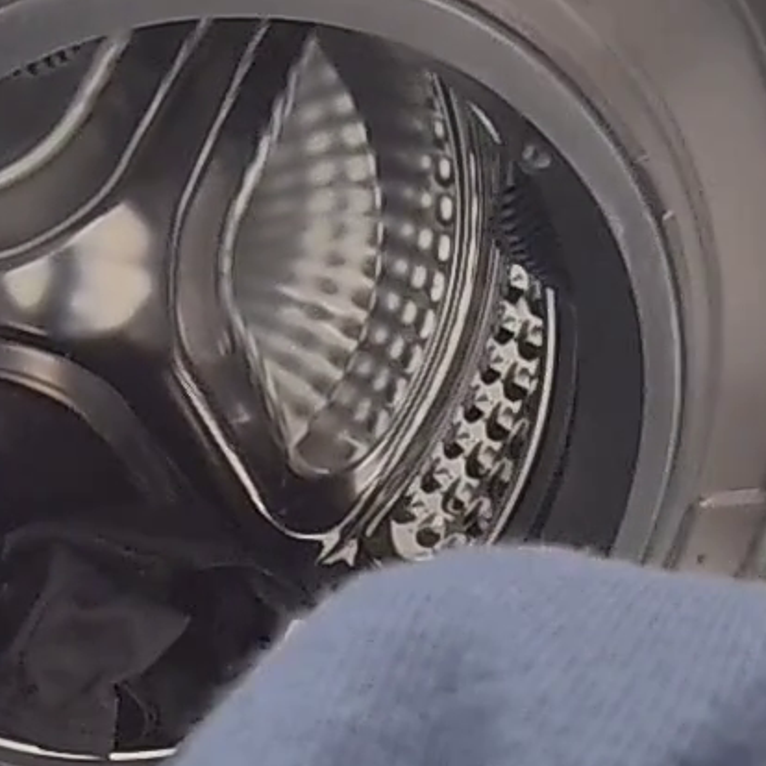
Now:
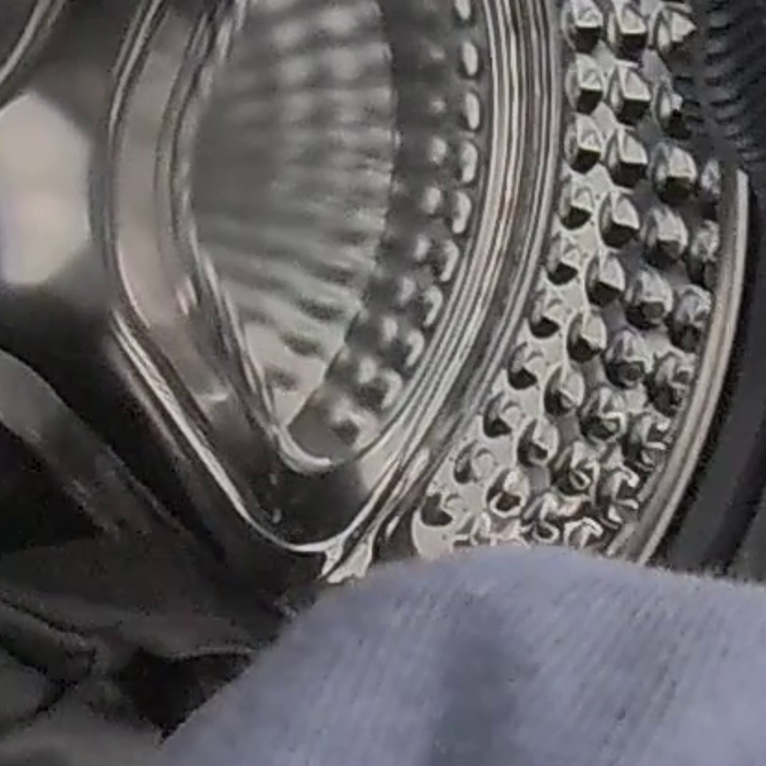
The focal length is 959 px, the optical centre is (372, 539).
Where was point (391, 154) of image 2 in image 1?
[378, 264]
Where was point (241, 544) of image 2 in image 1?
[256, 524]
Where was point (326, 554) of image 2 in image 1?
[323, 542]
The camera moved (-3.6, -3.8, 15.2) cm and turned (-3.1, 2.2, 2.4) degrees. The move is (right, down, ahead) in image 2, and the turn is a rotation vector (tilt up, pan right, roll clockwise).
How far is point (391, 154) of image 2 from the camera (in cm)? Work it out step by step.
Same point in image 1: (378, 264)
Lens distortion: too large to triangulate
Estimated depth ≈ 40.9 cm
